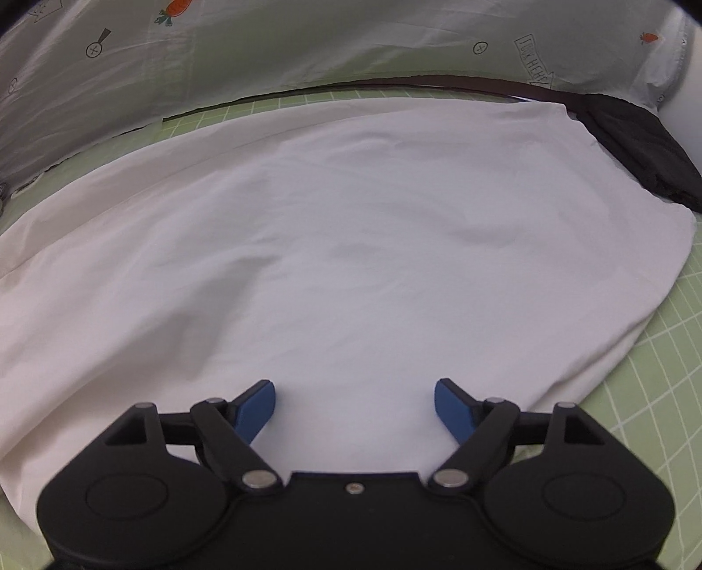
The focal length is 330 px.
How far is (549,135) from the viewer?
327 millimetres

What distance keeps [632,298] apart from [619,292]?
1.5cm

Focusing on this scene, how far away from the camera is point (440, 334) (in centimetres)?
17.8

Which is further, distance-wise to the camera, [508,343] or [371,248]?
[371,248]

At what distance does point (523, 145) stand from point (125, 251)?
0.38 m

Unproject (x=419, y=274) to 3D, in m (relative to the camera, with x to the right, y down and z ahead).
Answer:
(0.037, -0.018, 0.199)

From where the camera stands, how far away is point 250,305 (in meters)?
0.18

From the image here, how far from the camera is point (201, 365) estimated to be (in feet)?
0.52

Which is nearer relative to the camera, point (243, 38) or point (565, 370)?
point (565, 370)

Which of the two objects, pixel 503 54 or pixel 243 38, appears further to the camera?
pixel 503 54

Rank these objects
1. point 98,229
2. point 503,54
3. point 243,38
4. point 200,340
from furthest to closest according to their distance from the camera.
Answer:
point 503,54, point 243,38, point 98,229, point 200,340

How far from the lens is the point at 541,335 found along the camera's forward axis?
180 mm

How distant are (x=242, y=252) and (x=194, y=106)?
0.36 m

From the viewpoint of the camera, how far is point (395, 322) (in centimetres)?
18.0

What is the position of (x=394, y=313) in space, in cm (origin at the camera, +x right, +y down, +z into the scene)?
(2.0, 0.5, 18.4)

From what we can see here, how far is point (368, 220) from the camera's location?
0.22 meters

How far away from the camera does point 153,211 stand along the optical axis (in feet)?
0.63

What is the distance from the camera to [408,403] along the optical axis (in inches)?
6.12

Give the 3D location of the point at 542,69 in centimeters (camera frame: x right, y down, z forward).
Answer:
(31.0, -39.8, 38.4)

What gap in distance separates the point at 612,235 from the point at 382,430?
0.28m

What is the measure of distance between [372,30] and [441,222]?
34.0 cm

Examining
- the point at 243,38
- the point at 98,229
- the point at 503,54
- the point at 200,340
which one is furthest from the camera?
the point at 503,54

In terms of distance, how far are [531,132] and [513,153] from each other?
0.08 meters
